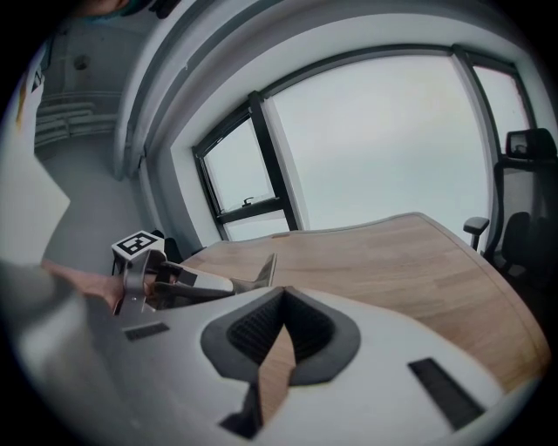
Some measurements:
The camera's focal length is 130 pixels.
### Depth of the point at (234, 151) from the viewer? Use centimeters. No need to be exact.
110 cm

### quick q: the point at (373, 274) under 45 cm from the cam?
yes

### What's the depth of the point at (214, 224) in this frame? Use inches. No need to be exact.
55 in

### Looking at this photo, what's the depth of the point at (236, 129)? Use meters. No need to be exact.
1.01 m

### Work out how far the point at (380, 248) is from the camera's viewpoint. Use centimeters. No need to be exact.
33 cm

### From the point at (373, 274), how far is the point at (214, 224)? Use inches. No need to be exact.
59 in

